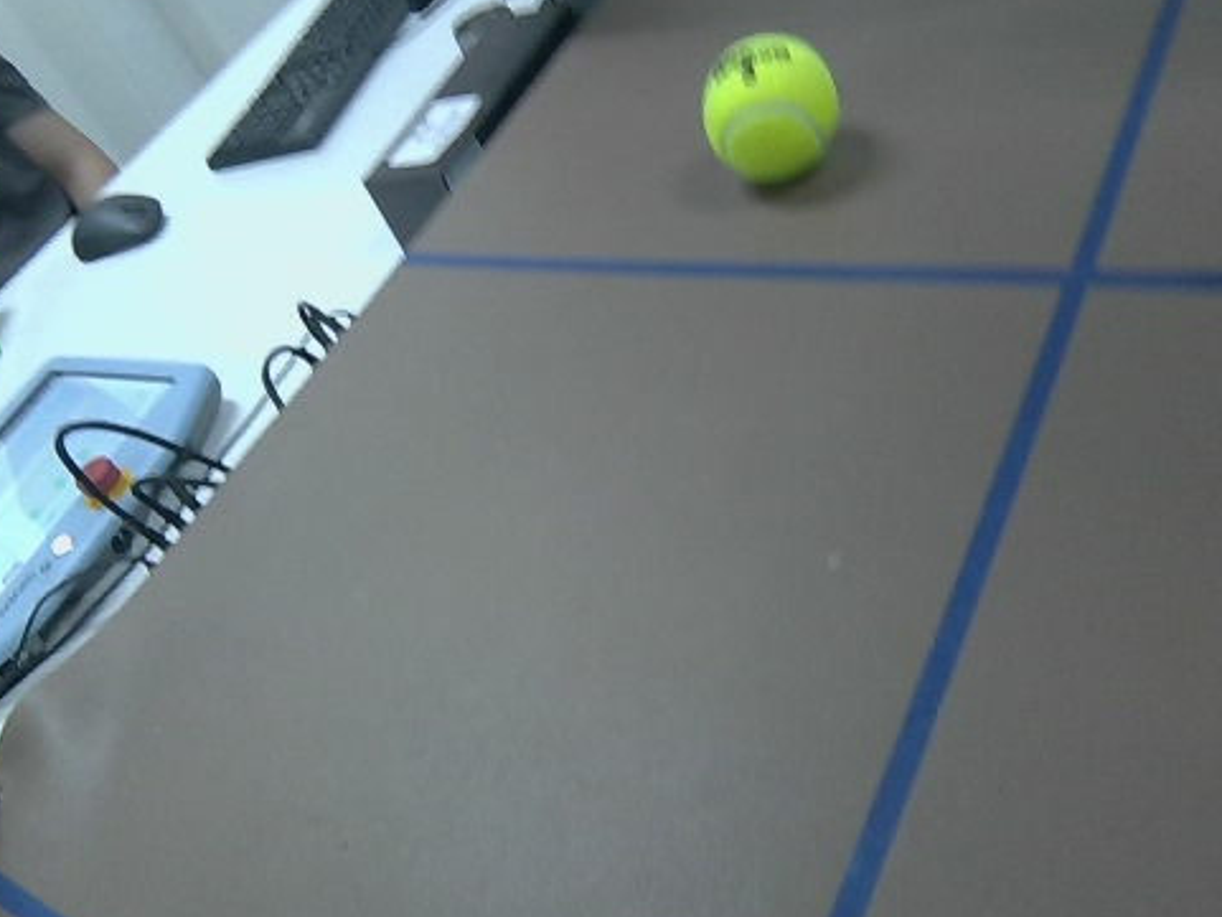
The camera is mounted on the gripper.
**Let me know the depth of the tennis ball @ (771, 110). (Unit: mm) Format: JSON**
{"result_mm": 591}

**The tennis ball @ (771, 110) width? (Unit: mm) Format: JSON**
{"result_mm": 70}

